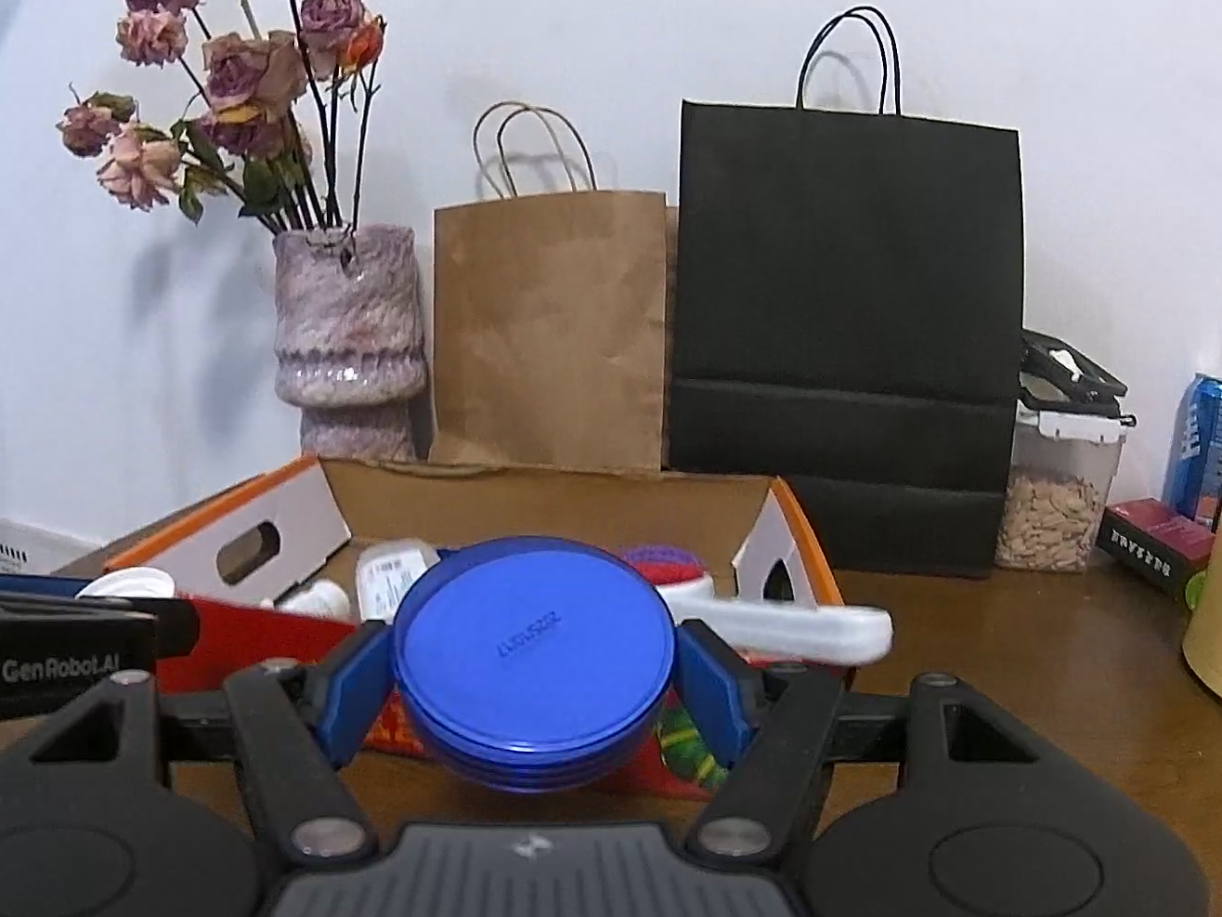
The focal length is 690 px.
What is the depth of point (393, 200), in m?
0.616
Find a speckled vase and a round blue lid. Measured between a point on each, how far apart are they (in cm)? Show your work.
Speckled vase: at (349, 321), depth ≈ 52.9 cm
Round blue lid: at (535, 649), depth ≈ 13.9 cm
Gap across the image ≈ 21.5 cm
Depth gap = 52.9 − 13.9 = 39.0 cm
Total distance = √(gap across the image² + depth gap²) = √(21.5² + 39.0²) = 44.5 cm
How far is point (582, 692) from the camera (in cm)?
13.1
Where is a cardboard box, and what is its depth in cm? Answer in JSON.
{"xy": [298, 523], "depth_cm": 44.5}
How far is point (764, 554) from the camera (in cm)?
39.2
